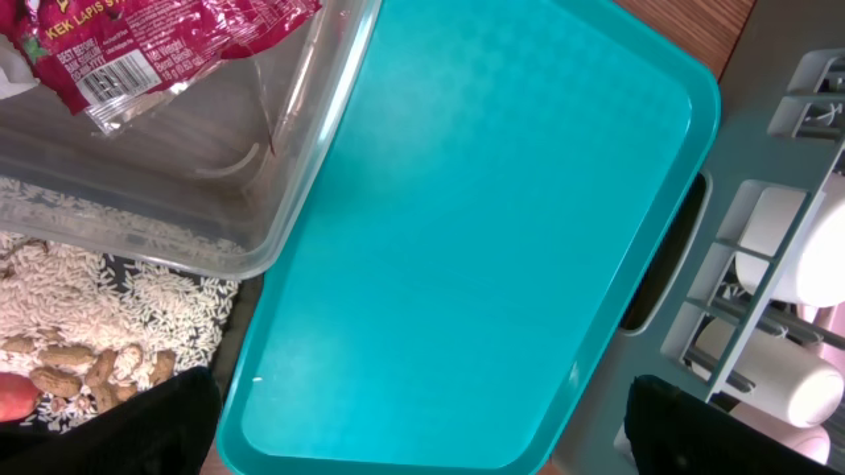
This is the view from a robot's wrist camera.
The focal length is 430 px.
In the robot's wrist image, does the tool tip move up or down to aim at the red crinkled snack wrapper?
Answer: up
The teal plastic tray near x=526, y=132 sits on which side of the fingers, left or right?
Answer: right
In which direction and by how much should the end effector translate sideways to align with the red crinkled snack wrapper, in inches? Positive means right.
Answer: -5.7
